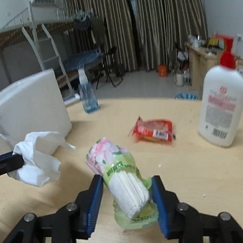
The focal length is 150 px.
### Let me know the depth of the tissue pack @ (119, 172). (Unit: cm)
10.0

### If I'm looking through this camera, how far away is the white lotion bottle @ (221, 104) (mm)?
195

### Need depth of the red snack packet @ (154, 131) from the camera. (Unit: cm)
27.0

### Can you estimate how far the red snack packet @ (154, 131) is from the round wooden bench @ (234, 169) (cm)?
16.5

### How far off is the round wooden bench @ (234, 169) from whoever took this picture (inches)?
7.8

